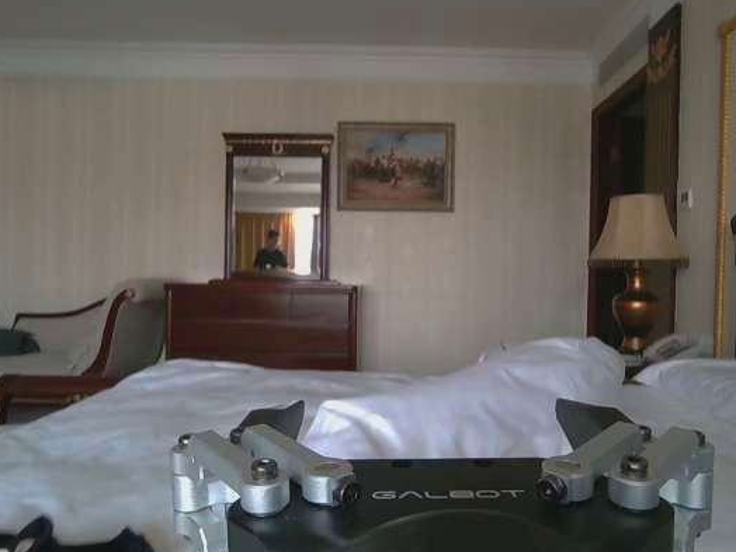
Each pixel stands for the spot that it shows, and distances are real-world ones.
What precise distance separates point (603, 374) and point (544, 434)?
281mm

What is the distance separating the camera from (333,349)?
336.1 cm

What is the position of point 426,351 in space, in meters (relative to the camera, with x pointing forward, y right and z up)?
(3.809, 0.405, -0.526)

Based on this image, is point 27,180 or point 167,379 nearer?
point 167,379

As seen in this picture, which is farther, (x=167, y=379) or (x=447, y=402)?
(x=167, y=379)

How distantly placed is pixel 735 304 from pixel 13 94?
451.1 cm

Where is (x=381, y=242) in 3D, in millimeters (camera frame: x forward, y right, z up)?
(3826, 95, 230)

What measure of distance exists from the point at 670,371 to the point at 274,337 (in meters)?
2.26

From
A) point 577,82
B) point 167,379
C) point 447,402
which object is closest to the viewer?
point 447,402

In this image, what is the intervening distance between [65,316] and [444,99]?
296.3 centimetres

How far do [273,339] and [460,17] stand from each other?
7.356ft

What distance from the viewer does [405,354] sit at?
12.521 ft

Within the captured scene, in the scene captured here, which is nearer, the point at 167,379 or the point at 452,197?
the point at 167,379

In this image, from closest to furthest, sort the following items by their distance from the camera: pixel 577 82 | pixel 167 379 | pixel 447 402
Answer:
pixel 447 402
pixel 167 379
pixel 577 82

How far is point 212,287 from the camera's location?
11.125 ft

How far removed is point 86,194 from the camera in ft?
12.87

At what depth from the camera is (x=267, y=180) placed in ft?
12.52

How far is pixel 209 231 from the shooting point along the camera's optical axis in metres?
3.88

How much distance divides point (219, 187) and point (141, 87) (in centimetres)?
87.6

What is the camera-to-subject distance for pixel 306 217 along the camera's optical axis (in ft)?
12.51

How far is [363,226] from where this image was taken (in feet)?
12.57

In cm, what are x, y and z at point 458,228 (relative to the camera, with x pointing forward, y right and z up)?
(380.0, 62.7, 32.8)

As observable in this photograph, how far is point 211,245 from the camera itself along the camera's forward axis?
387.9 centimetres
